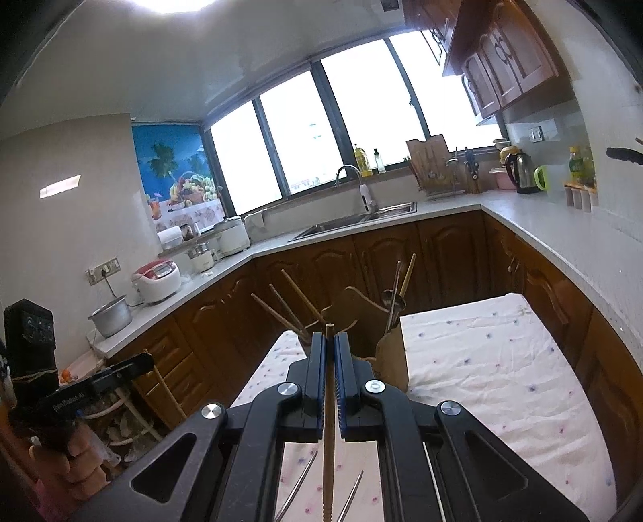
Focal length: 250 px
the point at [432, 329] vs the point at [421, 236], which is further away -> point at [421, 236]
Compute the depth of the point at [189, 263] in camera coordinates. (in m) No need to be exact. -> 1.5
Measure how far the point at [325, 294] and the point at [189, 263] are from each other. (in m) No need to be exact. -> 0.9
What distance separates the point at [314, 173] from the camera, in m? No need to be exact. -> 1.8
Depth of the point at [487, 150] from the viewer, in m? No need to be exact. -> 1.2
